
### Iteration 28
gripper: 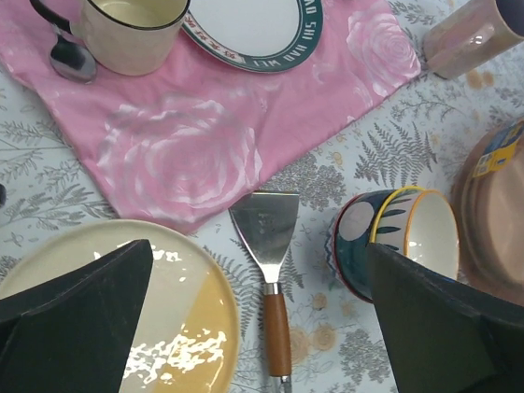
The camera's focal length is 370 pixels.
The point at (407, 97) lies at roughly 0.53 meters from the camera.
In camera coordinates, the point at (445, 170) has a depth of 0.53 meters.

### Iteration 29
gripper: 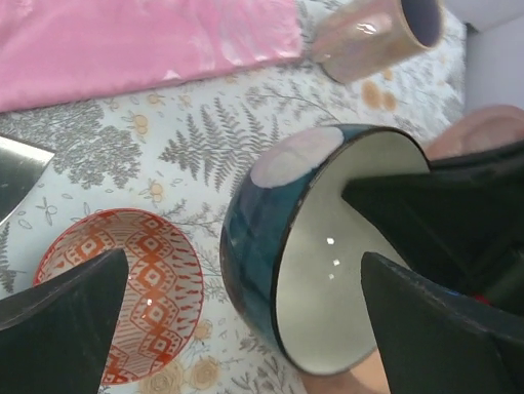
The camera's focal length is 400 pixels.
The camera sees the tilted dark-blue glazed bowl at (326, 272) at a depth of 0.22 meters.
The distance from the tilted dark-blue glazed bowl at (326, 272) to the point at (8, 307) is 0.16 meters.
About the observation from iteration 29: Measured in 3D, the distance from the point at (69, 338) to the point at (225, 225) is 0.09 meters.
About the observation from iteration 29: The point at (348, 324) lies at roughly 0.21 meters from the camera.
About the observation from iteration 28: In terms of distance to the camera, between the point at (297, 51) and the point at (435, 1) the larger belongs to the point at (435, 1).
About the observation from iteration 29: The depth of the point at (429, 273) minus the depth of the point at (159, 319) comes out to -0.11 meters.
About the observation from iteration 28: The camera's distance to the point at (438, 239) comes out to 0.36 meters.
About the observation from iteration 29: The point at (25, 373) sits 0.08 meters from the camera.
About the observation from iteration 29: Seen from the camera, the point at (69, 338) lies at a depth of 0.10 meters.
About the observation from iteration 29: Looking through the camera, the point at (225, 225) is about 0.18 meters away.
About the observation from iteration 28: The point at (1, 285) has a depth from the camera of 0.28 meters.
